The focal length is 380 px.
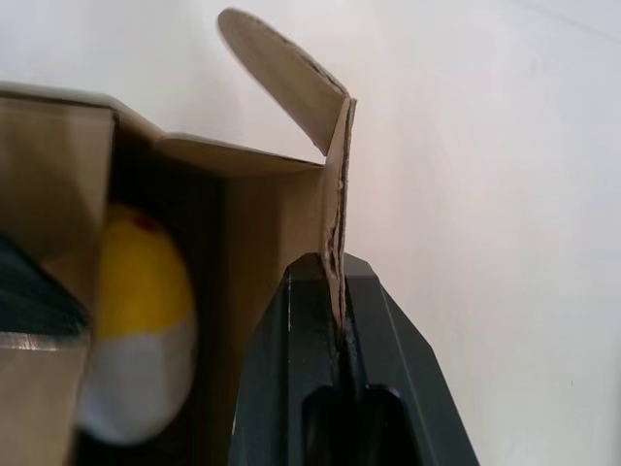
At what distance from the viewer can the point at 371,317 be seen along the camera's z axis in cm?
6.4

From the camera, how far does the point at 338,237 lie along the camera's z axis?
0.070 meters

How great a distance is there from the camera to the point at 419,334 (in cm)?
6.4

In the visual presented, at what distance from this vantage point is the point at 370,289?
6.9cm

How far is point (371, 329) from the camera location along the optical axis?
6.2 cm

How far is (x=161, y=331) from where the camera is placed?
0.115 m
